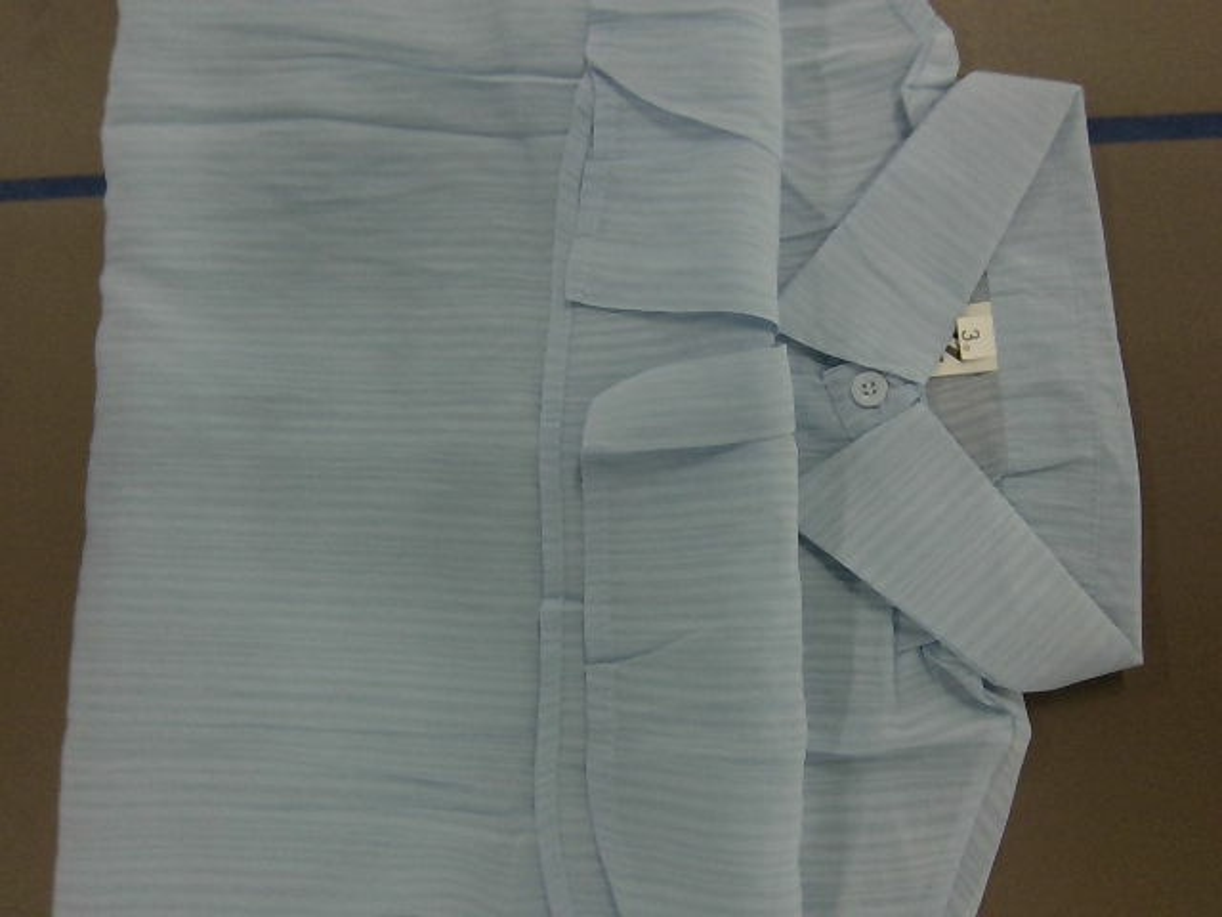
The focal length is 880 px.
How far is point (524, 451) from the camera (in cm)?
31.0
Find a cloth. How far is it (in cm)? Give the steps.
Location: (520, 583)
Opposite edges: (90, 458), (1131, 458)
Size in pixels = 1131 - 90 = 1041 px
True size ≈ 36.9 cm
Depth = focal length * true size / size in pixels = 880 * 36.9 / 1041 = 31.2 cm
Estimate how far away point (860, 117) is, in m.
0.322
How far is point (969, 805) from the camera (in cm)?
27.9
